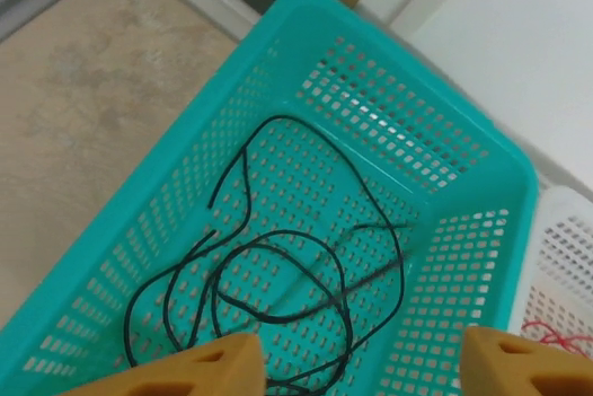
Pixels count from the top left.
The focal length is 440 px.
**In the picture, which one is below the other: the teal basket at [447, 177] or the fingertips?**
The fingertips appear below the teal basket at [447, 177] in the picture.

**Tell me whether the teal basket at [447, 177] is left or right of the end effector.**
I'd say right.

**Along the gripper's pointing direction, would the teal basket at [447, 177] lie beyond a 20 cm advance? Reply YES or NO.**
YES

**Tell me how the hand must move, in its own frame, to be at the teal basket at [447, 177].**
It's 8.6 cm right, 10.3 cm down and 31.4 cm forward.

